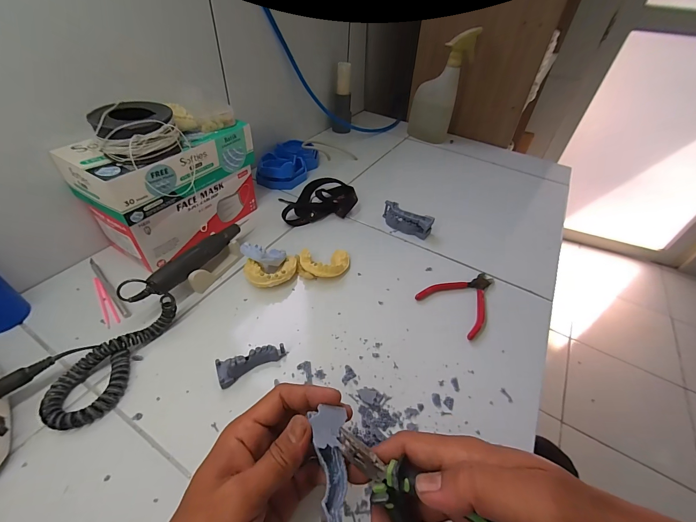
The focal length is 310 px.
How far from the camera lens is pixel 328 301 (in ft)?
1.346

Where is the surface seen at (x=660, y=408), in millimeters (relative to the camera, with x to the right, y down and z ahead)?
(1029, 487, 1020)

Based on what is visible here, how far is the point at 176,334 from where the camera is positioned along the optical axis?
1.199 feet

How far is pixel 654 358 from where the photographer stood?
1.234m

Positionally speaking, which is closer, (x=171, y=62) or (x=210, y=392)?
(x=210, y=392)

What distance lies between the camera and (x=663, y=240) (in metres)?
1.420

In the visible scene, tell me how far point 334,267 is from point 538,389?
0.274m

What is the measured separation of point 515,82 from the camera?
0.701 metres

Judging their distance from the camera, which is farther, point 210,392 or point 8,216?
point 8,216

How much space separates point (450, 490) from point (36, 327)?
45.5cm

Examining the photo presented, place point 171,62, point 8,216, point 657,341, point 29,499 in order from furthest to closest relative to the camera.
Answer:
point 657,341
point 171,62
point 8,216
point 29,499

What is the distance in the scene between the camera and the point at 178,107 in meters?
0.425

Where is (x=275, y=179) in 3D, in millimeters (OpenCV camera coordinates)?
(-134, -151, 571)

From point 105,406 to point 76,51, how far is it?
0.463 m

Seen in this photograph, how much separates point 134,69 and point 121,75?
0.022 m

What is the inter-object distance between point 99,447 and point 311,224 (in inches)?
14.68

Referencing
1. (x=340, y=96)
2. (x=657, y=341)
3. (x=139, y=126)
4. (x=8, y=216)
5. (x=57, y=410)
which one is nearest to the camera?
(x=57, y=410)

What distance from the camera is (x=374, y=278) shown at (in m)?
0.444

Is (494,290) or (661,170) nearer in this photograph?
(494,290)

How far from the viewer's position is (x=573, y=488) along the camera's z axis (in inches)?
6.63

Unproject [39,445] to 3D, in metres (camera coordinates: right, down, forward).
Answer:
(-0.272, 0.163, 0.273)

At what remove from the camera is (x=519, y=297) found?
421mm

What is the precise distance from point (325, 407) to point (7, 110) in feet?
1.681
